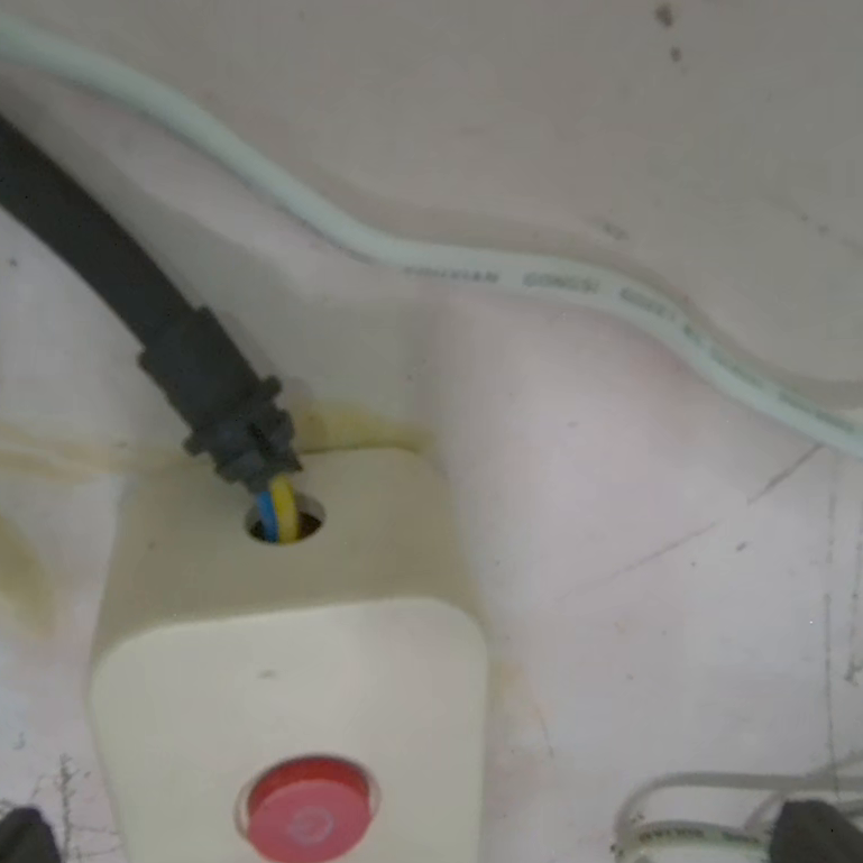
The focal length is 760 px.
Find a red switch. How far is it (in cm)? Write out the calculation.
Position in the image: (308, 809)
Edge pixels: (246, 822), (371, 801)
Apparent span = √((371 − 246)² + (822 − 801)²) = 127 px
Physical span ≈ 1.6 cm
Distance = focal length × physical span / apparent span = 760 × 1.6 / 127 = 9.6 cm
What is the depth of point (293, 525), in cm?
9.7
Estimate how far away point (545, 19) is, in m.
0.09
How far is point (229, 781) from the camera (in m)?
0.10
